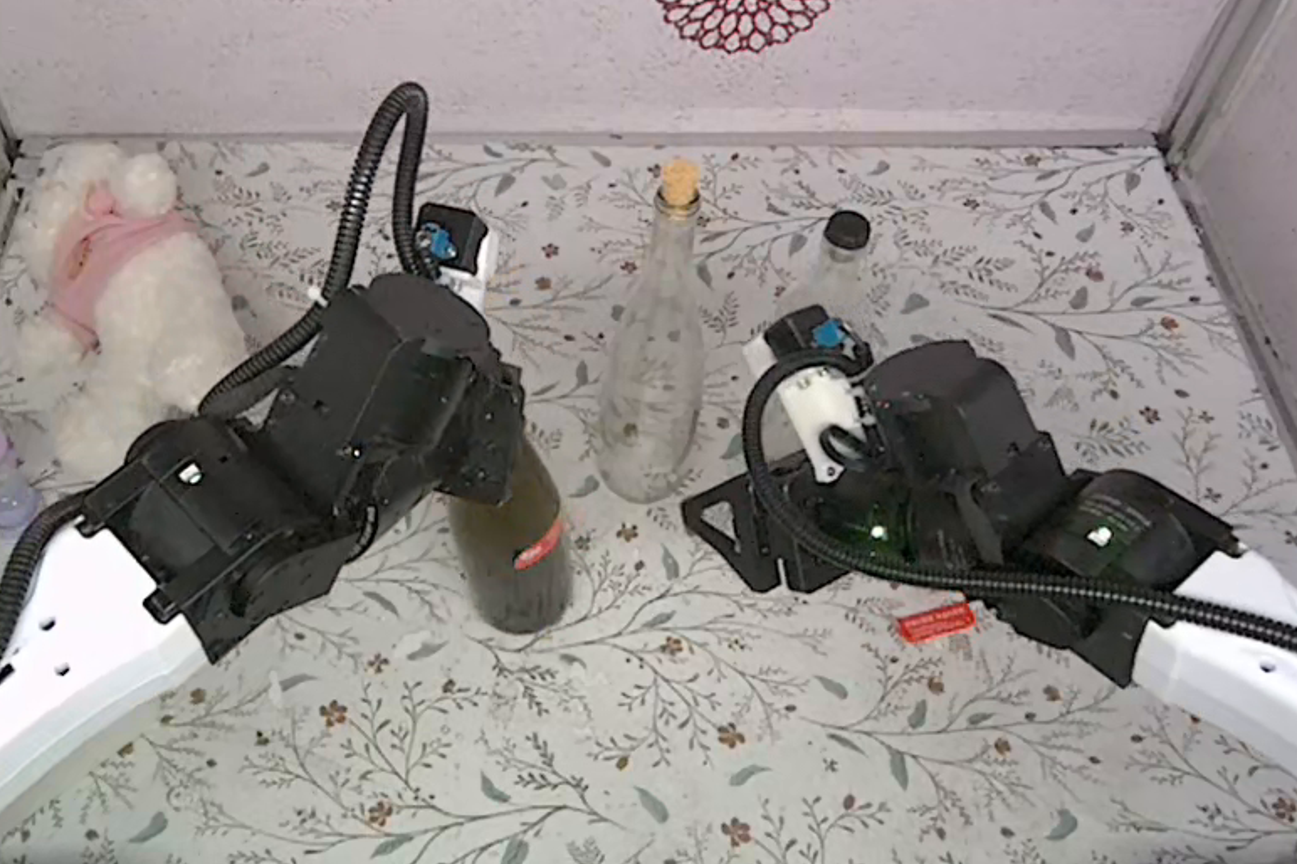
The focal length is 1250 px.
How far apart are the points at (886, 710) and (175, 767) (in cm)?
49.7
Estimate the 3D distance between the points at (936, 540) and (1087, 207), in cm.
68.1
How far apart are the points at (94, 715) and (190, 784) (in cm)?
44.2
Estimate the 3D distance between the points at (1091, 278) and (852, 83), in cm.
29.0
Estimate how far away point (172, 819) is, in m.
0.84
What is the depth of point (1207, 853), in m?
0.82
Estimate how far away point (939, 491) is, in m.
0.60
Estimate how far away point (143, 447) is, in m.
0.50
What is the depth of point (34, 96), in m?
1.23
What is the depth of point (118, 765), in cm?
85.8
